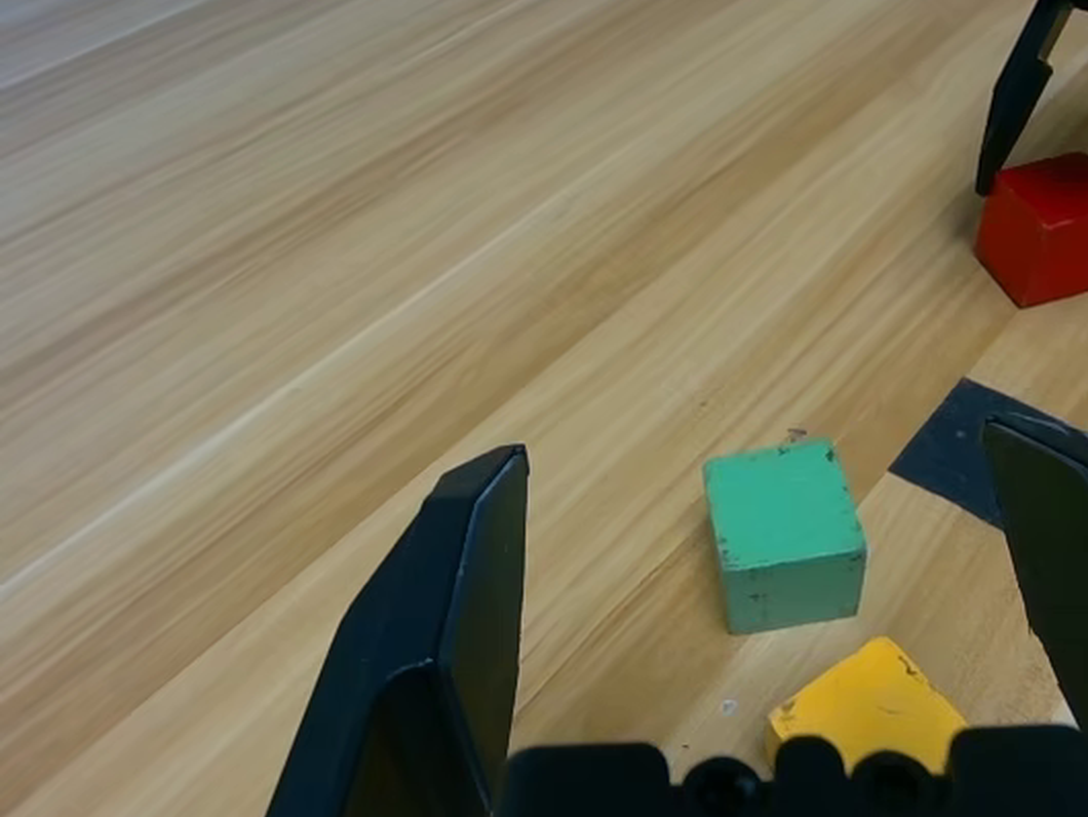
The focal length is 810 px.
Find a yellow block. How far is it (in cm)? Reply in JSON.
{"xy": [873, 703], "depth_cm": 20.1}
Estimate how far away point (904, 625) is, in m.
0.243
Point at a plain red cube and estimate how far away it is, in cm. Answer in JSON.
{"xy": [1056, 220], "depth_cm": 30.0}
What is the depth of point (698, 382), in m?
0.318
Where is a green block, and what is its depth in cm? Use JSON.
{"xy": [791, 545], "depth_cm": 22.5}
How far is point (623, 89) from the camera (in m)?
0.460
